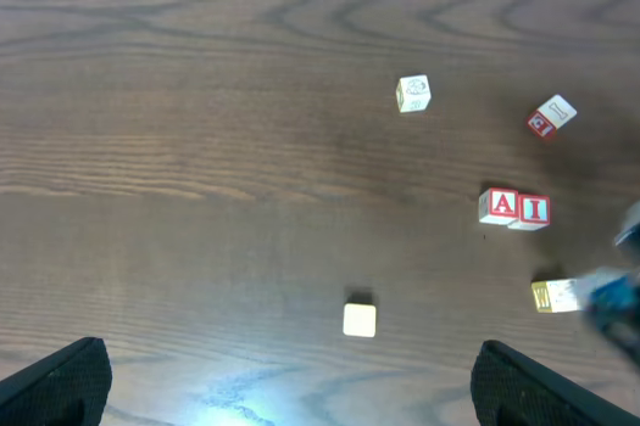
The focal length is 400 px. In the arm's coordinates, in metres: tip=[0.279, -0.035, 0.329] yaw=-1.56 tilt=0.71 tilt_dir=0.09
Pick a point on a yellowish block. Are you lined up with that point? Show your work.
Yellowish block: pixel (555, 296)
Where the gripper would land, going straight down: (306, 331)
Error right in the image: about 0.242 m
Error up in the image: about 0.035 m
Image right, in the arm's axes = (cos(yaw), sin(yaw)) = (cos(-1.56), sin(-1.56)) = (0.011, -1.000)
Image up, in the arm's axes = (-sin(yaw), cos(yaw)) = (1.000, 0.011)
Move = error right * image right + error up * image up = 0.242 * (0.011, -1.000) + 0.035 * (1.000, 0.011) = (0.038, -0.242) m
Target = tip + move = (0.279, -0.035) + (0.038, -0.242) = (0.317, -0.277) m
Length of the move = sqrt(0.038^2 + (-0.242)^2) = 0.245 m
Lined up (within 0.02 m)? 0.245 >= 0.02, so no
